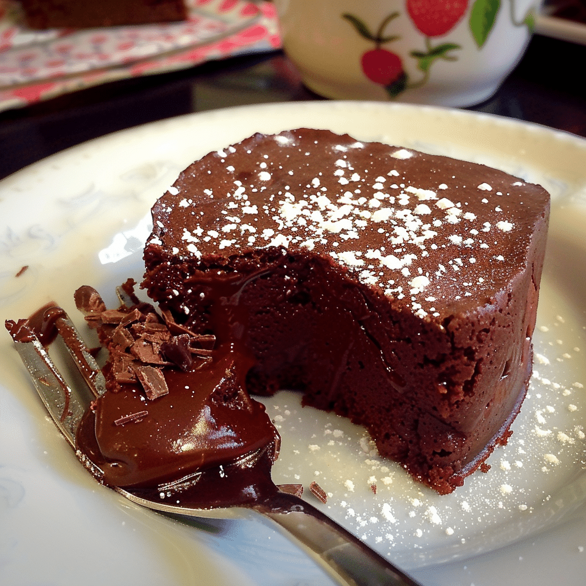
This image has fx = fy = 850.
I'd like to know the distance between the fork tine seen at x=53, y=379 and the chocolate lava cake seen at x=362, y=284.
About 5.9 cm
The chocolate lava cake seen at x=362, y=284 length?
About 7.5 cm
